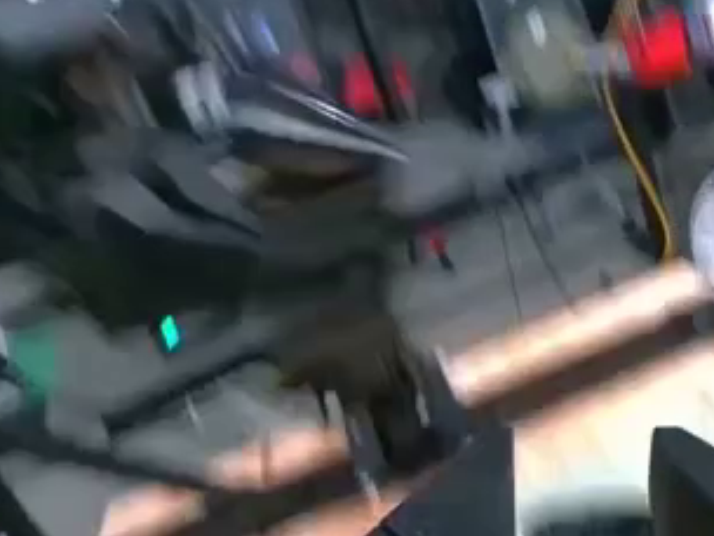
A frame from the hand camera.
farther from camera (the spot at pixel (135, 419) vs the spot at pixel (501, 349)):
spot at pixel (135, 419)
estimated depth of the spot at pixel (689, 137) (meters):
3.4
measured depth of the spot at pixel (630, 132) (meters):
2.6
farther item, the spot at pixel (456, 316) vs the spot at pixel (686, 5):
spot at pixel (456, 316)
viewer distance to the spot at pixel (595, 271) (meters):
2.9
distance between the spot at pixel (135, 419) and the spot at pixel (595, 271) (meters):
2.2
